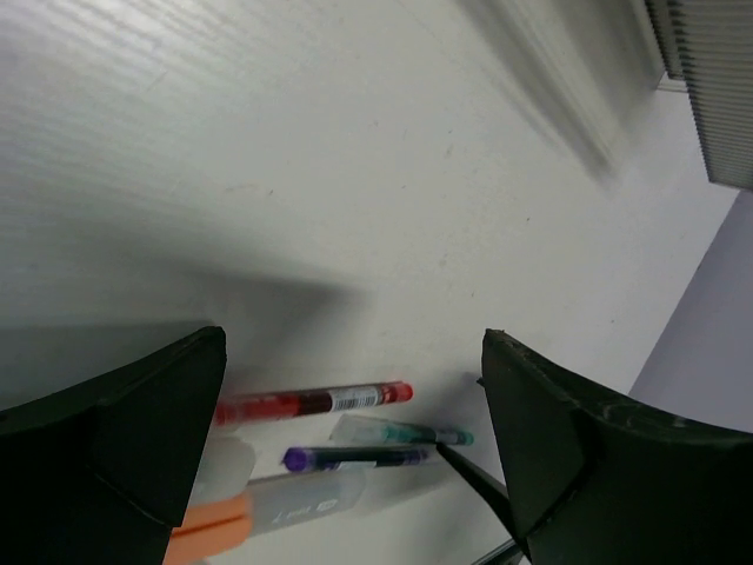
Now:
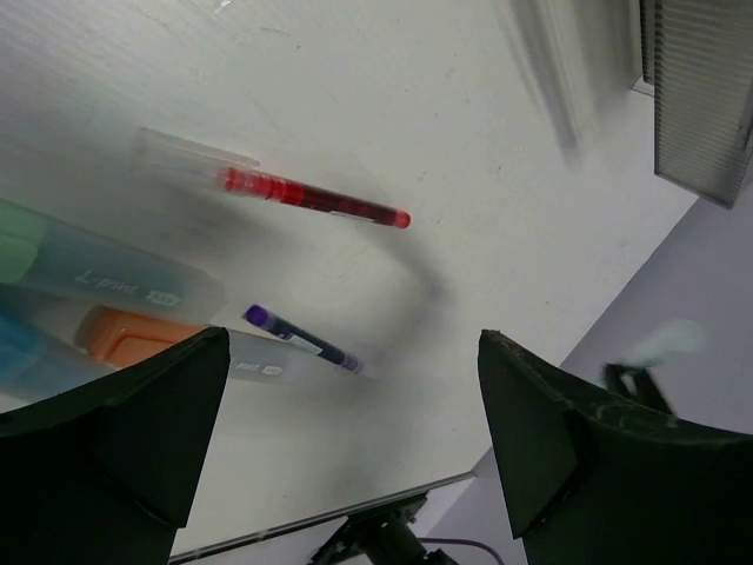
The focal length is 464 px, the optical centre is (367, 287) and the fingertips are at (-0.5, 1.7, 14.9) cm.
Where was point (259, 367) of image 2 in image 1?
[311, 508]
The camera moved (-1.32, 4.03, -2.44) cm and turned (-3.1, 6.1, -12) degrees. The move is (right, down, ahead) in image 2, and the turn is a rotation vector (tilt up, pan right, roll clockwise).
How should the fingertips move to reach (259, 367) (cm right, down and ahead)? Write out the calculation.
In image 1: (311, 508)
Lens distortion: small
With the camera's turn undone = (311, 508) rotated by (3.1, -6.1, 12) degrees = (220, 461)
Parallax in y = 461 - 367 = 94 px
Pixels from centre = 461 - 287 = 174 px
Depth = (focal length * move down - pixels from centre * move ahead) / parallax = (464 * 4.03 - 174 * (-2.44)) / 94 = (1869.92 - (-424.56)) / 94 = 2294.48 / 94 = 24.4 cm
Right of the camera = (x - centre x) * depth / focal length = (259 - 367) * 24.4 / 464 = -5.7 cm
Down from the camera = (y - centre y) * depth / focal length = (367 - 287) * 24.4 / 464 = 4.2 cm
From the fingertips = (right, down, depth) - fingertips = (-5.7, 4.2, 24.4) - (-0.5, 1.7, 14.9) = (-5.2, 2.5, 9.5) cm
Would the fingertips close on that exact spot? no
